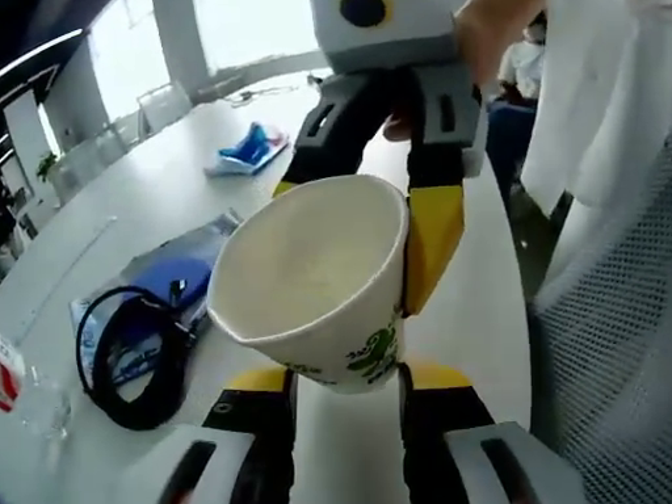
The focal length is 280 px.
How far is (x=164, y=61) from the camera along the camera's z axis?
2046mm

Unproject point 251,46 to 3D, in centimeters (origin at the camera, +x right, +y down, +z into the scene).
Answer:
(-76.8, -183.2, 191.1)

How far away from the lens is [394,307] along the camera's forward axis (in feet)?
0.30

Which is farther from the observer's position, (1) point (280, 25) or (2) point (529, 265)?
(1) point (280, 25)

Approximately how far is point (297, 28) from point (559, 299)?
2496mm

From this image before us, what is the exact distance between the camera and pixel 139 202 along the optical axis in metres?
0.40

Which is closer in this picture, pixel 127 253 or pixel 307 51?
pixel 127 253

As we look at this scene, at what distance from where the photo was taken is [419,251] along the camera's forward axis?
0.10 metres

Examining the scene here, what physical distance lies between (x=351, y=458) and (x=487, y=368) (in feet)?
0.30

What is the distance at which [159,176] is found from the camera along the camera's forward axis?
47.6cm

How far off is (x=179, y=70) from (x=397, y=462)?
329.3 centimetres

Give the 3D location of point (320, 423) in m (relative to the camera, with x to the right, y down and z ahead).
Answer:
(-0.008, 0.093, 0.130)

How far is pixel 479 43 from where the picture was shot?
12.0 centimetres

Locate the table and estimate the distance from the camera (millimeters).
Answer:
[470, 305], 169 millimeters

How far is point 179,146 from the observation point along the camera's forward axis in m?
0.63

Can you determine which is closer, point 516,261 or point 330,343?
point 330,343

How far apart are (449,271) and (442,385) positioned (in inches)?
4.88

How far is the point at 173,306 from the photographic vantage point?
0.17 meters
